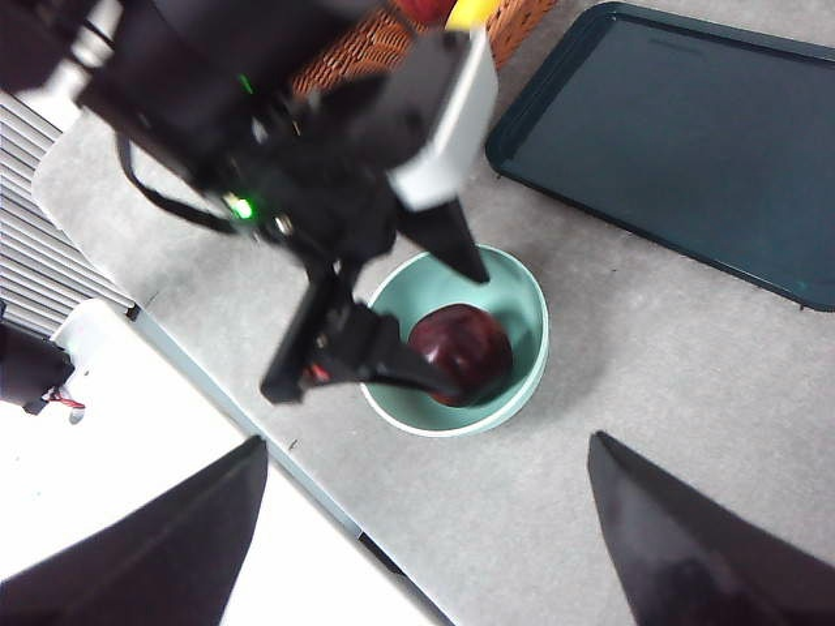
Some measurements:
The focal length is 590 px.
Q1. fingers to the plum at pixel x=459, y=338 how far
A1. 8.3 inches

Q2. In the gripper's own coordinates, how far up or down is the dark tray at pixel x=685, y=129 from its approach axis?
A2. Up 1.7 inches

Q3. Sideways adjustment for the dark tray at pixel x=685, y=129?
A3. Right 6.7 inches

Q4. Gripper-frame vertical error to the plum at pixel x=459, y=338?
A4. Down 2.5 inches

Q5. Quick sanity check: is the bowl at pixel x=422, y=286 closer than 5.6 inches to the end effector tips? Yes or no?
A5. No

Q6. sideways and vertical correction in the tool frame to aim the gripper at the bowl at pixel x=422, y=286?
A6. Left 0.2 inches, then down 2.0 inches

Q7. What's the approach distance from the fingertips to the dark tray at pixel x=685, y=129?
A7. 11.9 inches

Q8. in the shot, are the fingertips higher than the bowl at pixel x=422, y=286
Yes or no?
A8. No

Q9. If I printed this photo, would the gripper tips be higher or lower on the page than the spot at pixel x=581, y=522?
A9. Higher

